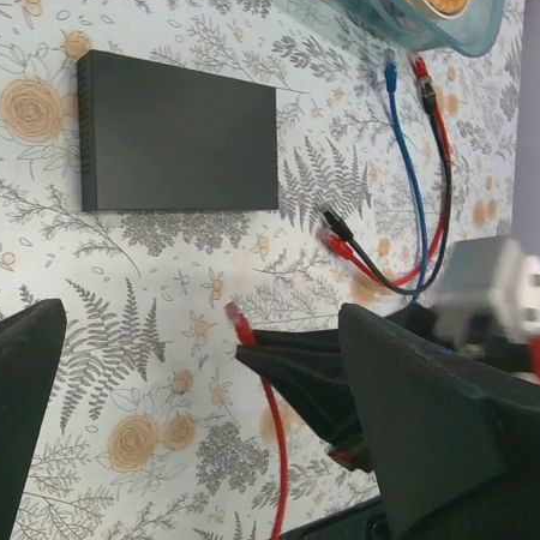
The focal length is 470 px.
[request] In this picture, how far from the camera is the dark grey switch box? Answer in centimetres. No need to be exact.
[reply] 32 cm
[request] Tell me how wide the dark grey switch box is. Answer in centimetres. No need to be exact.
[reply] 10 cm
